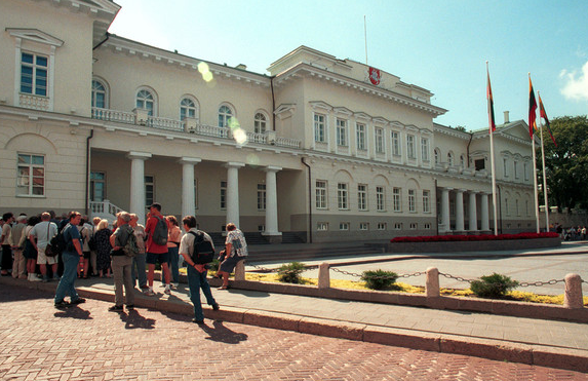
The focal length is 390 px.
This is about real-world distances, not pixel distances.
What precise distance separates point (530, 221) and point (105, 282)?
5335 centimetres

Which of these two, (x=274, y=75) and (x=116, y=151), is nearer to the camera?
(x=116, y=151)

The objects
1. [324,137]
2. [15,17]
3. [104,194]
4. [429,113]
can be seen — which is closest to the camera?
[15,17]

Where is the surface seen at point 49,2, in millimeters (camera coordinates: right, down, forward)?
(-11586, -8908, 18817)

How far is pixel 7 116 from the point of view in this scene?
678 inches

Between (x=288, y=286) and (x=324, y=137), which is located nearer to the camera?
(x=288, y=286)

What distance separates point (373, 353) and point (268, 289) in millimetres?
4704

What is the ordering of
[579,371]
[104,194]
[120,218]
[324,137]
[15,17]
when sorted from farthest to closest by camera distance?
[324,137] → [104,194] → [15,17] → [120,218] → [579,371]

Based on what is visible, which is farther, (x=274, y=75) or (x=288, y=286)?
(x=274, y=75)

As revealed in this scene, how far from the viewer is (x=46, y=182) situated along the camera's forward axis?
714 inches

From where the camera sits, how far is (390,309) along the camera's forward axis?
26.8 feet

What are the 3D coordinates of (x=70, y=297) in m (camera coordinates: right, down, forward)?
(-5.16, 2.46, 9.08)

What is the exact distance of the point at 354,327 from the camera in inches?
270

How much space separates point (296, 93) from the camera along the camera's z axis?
28706 mm

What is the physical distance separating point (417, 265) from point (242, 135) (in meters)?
13.0

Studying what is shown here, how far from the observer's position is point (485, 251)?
2422cm

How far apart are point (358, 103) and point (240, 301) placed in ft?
85.0

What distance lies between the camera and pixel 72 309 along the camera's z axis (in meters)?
8.66

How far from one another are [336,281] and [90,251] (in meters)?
7.90

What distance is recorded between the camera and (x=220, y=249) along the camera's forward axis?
21.7 m

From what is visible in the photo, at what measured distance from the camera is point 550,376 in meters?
5.05

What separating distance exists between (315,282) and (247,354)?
4.83m

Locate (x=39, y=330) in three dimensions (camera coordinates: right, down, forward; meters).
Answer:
(-4.47, 2.45, 6.91)
